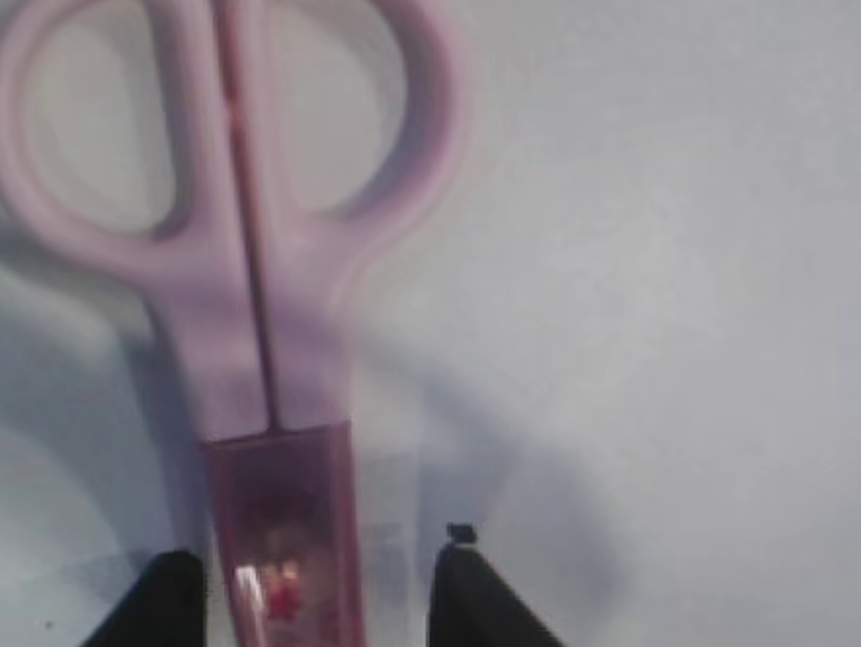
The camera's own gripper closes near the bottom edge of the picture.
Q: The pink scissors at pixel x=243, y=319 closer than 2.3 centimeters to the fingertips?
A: nope
